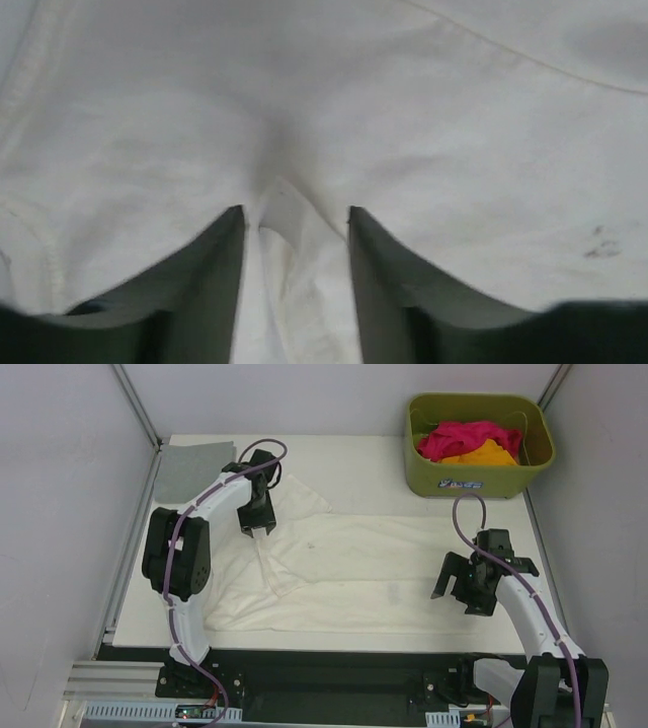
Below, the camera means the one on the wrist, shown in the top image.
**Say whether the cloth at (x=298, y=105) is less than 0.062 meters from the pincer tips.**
Yes.

